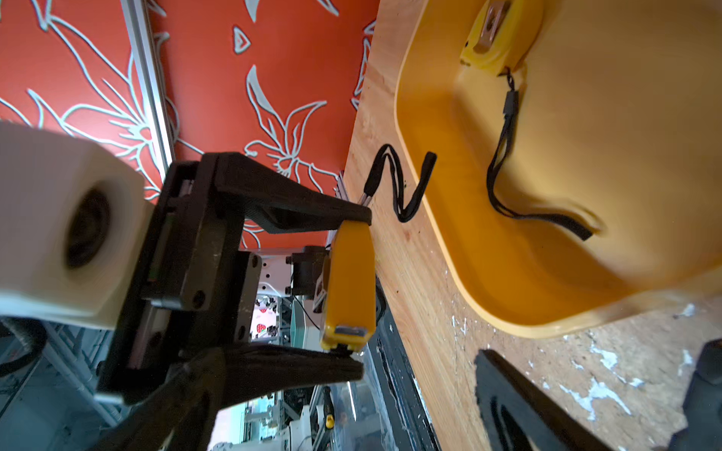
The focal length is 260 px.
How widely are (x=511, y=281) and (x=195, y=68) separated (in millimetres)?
643

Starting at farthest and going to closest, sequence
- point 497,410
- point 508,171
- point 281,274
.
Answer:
point 281,274, point 508,171, point 497,410

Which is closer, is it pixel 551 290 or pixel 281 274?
pixel 551 290

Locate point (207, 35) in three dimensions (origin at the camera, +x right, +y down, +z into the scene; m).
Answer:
(-0.299, -0.346, 0.479)

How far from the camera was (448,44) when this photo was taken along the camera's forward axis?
0.240 meters

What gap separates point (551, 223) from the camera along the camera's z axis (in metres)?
0.181

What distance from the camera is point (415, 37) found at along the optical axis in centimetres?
23.4

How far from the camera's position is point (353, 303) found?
10.7 centimetres

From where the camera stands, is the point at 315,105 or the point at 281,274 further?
the point at 315,105

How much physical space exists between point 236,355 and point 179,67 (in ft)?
2.000

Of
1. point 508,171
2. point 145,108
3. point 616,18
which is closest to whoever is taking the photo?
point 616,18

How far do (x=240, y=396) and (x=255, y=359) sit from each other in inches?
0.50

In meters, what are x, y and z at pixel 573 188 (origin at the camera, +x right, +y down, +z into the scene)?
(0.137, -0.022, 0.169)

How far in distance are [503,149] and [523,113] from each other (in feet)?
0.089

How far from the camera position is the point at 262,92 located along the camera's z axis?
56.1cm

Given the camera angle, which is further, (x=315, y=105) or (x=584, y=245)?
(x=315, y=105)

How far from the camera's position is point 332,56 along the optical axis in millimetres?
553

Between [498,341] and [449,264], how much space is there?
95 mm

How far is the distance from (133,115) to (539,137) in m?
0.712

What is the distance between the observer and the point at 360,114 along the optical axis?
568mm

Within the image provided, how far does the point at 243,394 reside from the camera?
0.328 feet

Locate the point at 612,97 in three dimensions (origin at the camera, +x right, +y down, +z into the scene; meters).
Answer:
(0.146, -0.069, 0.151)

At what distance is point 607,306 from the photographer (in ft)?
0.325
